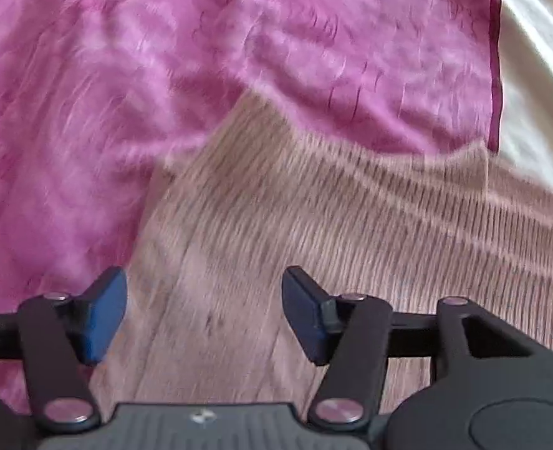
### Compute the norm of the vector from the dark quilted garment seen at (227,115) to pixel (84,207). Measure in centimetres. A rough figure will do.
no dark quilted garment visible

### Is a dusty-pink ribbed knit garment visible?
yep

